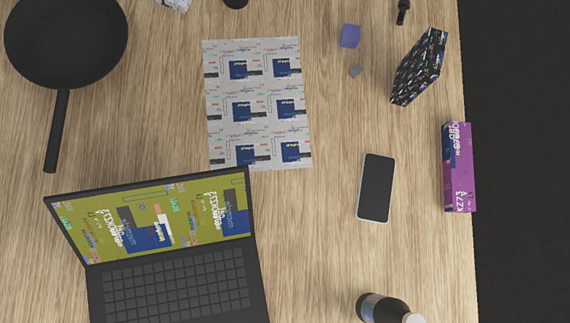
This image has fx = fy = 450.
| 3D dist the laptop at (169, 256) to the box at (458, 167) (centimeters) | 61 |
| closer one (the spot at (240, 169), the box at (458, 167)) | spot at (240, 169) |
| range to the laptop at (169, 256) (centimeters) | 86 |
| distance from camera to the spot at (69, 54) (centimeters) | 93 |
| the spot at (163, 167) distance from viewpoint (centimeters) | 90 |
